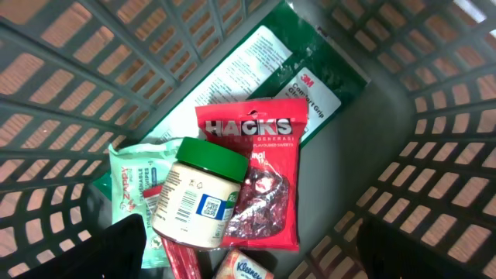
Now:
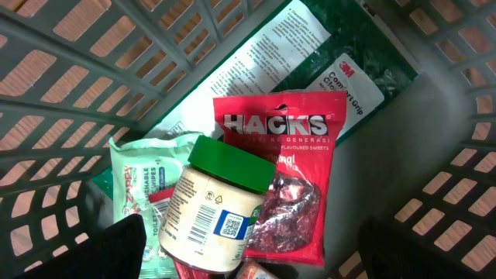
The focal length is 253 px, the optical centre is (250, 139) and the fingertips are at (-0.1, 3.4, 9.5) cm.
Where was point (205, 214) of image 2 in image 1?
[189, 198]
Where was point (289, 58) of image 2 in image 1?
[259, 73]
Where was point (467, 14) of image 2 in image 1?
[393, 34]
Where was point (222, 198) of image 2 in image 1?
[203, 184]
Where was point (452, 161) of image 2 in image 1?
[401, 153]
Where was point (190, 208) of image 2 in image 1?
[176, 193]
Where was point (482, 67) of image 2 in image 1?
[413, 74]
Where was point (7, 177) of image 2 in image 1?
[25, 174]
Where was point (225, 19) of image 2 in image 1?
[204, 44]
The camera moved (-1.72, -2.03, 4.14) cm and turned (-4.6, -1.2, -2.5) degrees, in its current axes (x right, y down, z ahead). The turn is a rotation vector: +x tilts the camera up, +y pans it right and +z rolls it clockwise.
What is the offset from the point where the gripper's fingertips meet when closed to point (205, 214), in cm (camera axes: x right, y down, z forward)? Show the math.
In image 1: (189, 198)
Lens distortion: small
Corrected for the turn = (189, 198) rotated by (4.6, 1.2, 2.5) degrees = (193, 174)
Parallax in y = 174 - 214 = -40 px
Pixels from centre = 174 - 139 = 35 px
Depth = (focal length × move down - pixels from centre × move ahead) / parallax = (253 × (-2.03) - 35 × 4.14) / (-40) = (-513.59 - 144.9) / (-40) = -658.49 / (-40) = 16.5 cm
Right of the camera = (x - centre x) × depth / focal length = (205 - 250) × 16.5 / 253 = -2.9 cm
Down from the camera = (y - centre y) × depth / focal length = (214 - 139) × 16.5 / 253 = 4.9 cm
From the fingertips = (right, down, depth) - fingertips = (-2.9, 4.9, 16.5) - (-0.1, 3.4, 9.5) = (-2.8, 1.5, 7.0) cm
Between the fingers? no
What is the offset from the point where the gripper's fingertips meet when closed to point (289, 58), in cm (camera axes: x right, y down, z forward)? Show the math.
In image 1: (259, 73)
Lens distortion: small
Corrected for the turn = (259, 73) rotated by (4.6, 1.2, 2.5) degrees = (268, 51)
Parallax in x = 268 - 289 = -21 px
Pixels from centre = 268 - 250 = 18 px
Depth = (focal length × move right - pixels from centre × move ahead) / parallax = (253 × (-1.72) - 18 × 4.14) / (-21) = (-435.16 - 74.52) / (-21) = -509.68 / (-21) = 24.3 cm
Right of the camera = (x - centre x) × depth / focal length = (289 - 250) × 24.3 / 253 = 3.7 cm
Down from the camera = (y - centre y) × depth / focal length = (58 - 139) × 24.3 / 253 = -7.8 cm
From the fingertips = (right, down, depth) - fingertips = (3.7, -7.8, 24.3) - (-0.1, 3.4, 9.5) = (3.8, -11.2, 14.8) cm
Between the fingers? no
